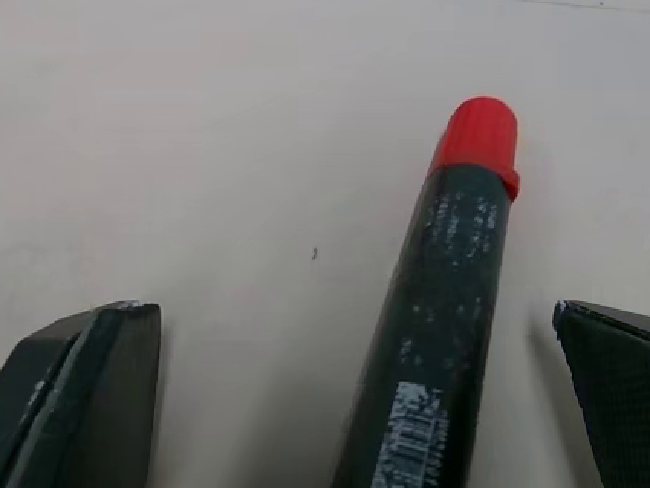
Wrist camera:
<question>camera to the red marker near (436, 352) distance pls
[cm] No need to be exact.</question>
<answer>9 centimetres</answer>
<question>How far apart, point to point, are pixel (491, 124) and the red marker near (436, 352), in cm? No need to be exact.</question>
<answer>6 centimetres</answer>
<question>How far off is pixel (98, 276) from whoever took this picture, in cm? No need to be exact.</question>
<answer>12 centimetres</answer>
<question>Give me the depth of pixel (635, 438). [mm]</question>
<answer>78 millimetres</answer>
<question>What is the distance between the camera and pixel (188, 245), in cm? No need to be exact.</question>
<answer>13 centimetres</answer>
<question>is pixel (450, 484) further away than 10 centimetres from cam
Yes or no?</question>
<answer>No</answer>
